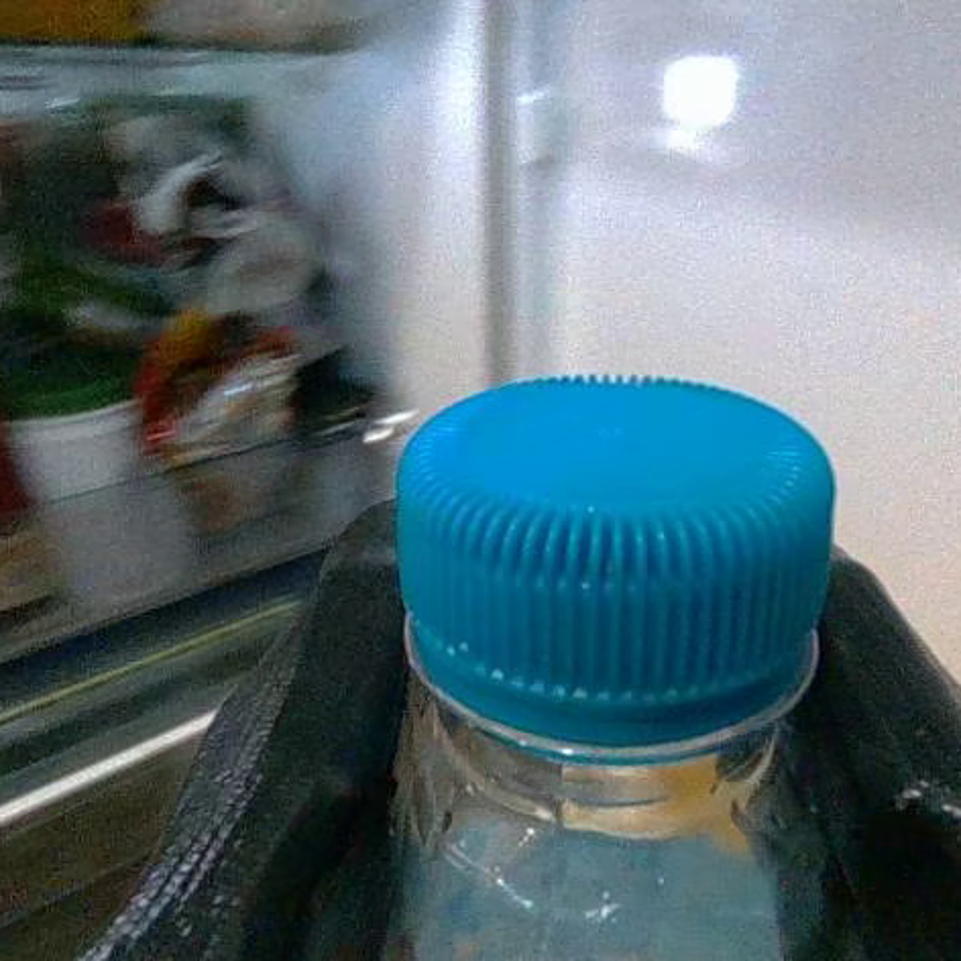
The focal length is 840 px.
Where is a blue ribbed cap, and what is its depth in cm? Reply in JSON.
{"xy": [613, 540], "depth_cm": 5.7}
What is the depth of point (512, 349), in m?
0.485
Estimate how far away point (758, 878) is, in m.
0.067
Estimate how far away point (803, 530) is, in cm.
6.1
